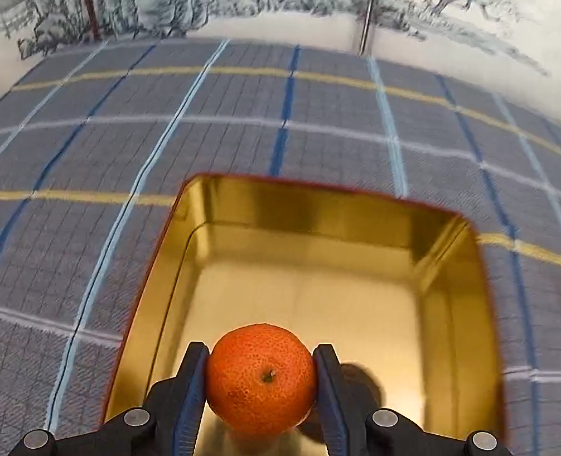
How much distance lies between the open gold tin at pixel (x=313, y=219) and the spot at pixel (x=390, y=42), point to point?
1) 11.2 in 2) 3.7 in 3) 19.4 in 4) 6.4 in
3
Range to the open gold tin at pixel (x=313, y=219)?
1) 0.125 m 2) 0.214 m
2
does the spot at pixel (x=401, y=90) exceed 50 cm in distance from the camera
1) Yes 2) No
2
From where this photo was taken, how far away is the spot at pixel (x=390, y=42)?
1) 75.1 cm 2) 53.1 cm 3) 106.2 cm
2
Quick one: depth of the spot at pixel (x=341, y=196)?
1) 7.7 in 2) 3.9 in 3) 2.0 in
1
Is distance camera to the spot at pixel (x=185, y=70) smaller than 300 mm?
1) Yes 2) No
2
